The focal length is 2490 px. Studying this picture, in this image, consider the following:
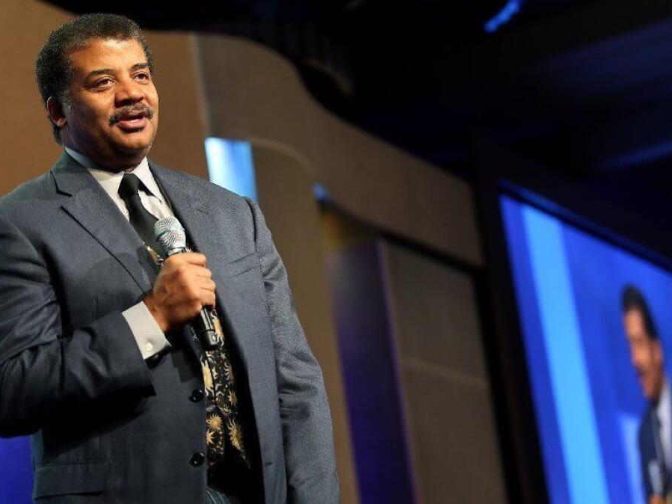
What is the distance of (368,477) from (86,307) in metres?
7.55

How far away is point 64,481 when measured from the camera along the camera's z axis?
3.31 m

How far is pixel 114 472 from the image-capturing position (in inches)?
132

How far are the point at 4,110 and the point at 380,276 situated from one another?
424cm

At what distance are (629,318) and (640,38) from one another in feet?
5.07

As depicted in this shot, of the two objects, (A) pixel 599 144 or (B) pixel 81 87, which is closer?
(B) pixel 81 87

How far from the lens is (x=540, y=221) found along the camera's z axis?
12.7 m

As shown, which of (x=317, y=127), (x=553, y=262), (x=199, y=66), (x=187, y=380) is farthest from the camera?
(x=553, y=262)

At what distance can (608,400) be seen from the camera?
12.3 meters

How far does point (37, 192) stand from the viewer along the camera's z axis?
3.64m

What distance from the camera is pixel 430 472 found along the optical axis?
1117 centimetres

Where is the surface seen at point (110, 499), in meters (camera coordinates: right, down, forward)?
(-0.30, 0.33, 3.34)

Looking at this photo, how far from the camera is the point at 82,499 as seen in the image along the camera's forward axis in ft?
10.9

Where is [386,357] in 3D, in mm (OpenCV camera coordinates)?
(226, 469, 11046)

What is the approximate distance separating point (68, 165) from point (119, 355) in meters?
0.60

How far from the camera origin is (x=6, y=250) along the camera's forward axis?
3430 millimetres

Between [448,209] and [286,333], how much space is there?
351 inches

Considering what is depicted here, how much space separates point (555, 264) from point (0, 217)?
9.22 metres

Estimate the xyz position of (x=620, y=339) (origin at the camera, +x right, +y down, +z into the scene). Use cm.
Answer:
(149, 45, 1300)

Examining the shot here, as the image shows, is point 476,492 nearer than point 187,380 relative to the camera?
No

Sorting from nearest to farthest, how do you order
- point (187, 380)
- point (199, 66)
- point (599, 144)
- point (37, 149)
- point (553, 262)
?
point (187, 380) → point (37, 149) → point (199, 66) → point (553, 262) → point (599, 144)

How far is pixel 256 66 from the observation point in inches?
376

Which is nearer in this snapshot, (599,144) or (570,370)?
(570,370)
